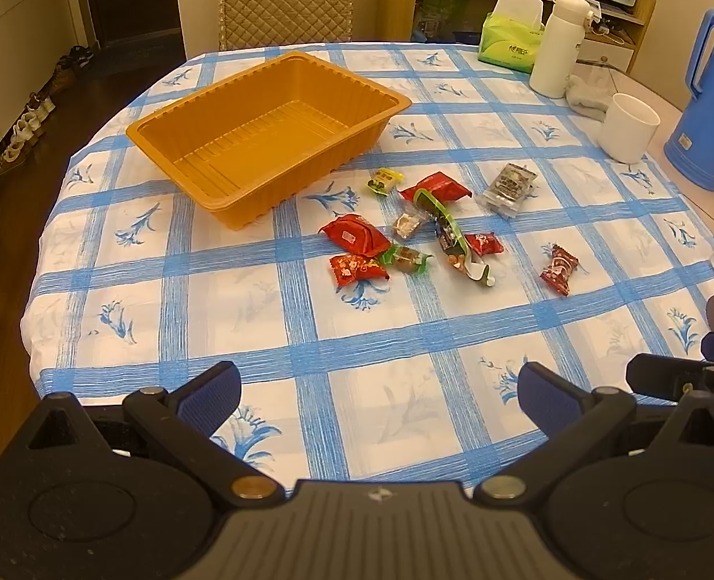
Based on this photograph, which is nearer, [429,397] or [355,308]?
[429,397]

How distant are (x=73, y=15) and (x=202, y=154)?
9.798 feet

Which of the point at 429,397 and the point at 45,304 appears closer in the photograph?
the point at 429,397

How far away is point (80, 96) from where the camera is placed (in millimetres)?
1997

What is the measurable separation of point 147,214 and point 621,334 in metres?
0.51

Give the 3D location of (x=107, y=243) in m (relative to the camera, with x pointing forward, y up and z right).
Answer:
(0.401, 0.045, -0.270)

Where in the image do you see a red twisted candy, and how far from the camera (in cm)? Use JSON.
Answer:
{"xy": [559, 268], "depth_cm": 38.5}

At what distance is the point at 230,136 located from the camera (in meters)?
0.51

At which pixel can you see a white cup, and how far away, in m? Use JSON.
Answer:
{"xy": [628, 128], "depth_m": 0.479}

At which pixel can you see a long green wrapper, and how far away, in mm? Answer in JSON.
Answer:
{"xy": [444, 224], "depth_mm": 396}

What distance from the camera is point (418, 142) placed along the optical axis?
0.52m

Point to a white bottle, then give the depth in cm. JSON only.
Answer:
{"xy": [561, 45], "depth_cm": 54.8}

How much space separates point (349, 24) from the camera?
116.7 cm

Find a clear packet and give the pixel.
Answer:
[507, 186]

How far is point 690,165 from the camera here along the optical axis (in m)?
0.52

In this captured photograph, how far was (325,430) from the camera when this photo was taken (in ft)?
1.01

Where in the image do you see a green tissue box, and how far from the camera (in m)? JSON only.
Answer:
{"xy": [509, 45], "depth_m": 0.642}

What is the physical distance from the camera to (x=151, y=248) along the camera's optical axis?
15.76 inches

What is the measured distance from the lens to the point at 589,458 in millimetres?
67

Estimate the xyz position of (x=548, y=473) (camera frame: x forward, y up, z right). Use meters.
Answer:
(0.062, -0.032, 0.032)

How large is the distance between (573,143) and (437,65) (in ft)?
0.92

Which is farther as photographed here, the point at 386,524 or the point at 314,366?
the point at 314,366

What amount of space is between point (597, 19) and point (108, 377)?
1.43 metres
